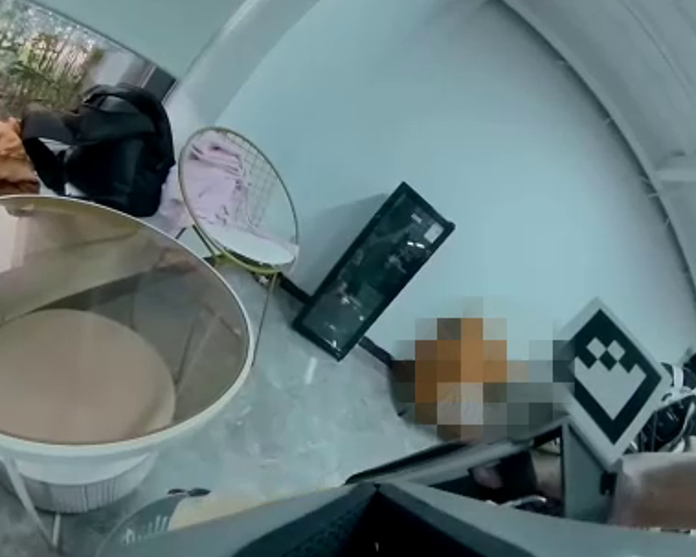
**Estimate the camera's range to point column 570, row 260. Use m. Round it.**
1.87 m

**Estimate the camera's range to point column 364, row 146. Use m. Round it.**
1.82 m

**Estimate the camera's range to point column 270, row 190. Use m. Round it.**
1.16 m

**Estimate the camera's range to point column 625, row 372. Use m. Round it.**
0.09 m

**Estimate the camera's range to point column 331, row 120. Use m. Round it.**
1.79 m

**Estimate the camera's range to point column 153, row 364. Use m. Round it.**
0.59 m

